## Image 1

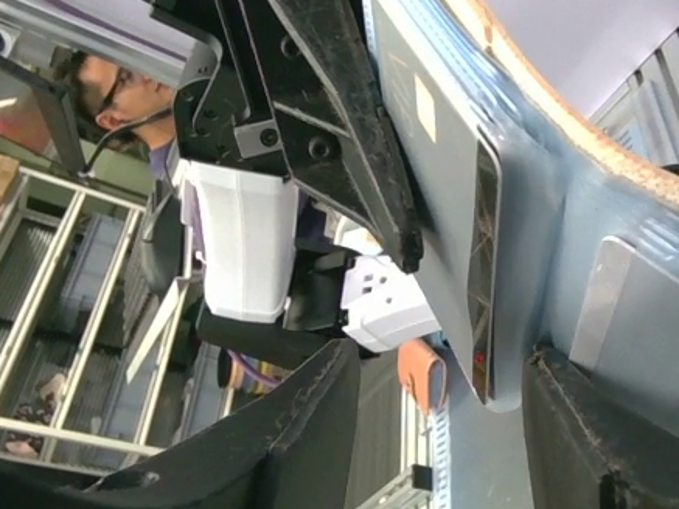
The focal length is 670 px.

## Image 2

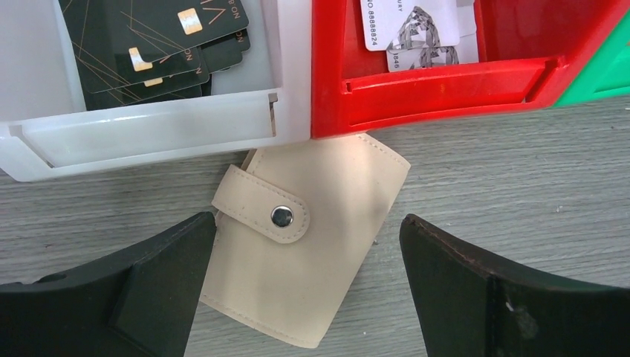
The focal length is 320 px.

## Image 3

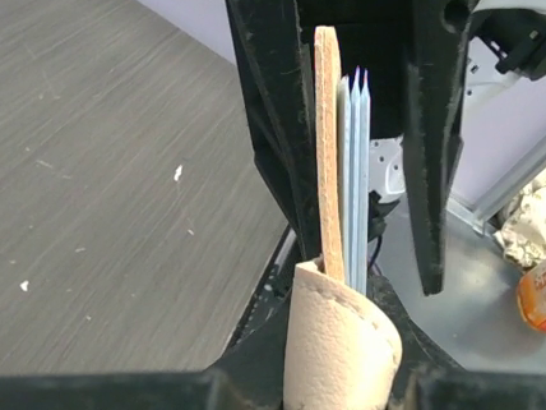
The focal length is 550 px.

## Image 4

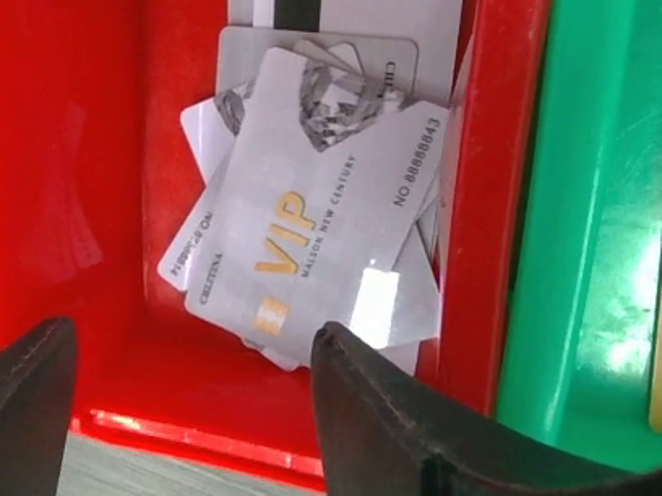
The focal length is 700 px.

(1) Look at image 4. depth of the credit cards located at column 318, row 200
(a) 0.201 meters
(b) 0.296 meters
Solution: (a) 0.201 meters
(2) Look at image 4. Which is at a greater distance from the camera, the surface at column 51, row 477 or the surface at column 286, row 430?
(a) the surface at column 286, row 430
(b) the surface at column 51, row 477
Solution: (a) the surface at column 286, row 430
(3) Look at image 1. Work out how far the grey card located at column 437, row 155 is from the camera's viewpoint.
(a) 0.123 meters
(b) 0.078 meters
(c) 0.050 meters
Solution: (a) 0.123 meters
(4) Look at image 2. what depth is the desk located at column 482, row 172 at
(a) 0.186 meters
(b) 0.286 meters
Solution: (a) 0.186 meters
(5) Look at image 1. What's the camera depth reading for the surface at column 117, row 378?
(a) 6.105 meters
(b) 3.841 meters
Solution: (b) 3.841 meters
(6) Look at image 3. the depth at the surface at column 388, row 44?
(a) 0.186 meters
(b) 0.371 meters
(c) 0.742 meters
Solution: (a) 0.186 meters
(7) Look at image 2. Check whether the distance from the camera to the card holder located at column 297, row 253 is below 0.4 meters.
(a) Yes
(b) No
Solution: (a) Yes
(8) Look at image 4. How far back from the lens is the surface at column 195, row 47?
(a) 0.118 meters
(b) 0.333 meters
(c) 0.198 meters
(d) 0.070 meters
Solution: (c) 0.198 meters
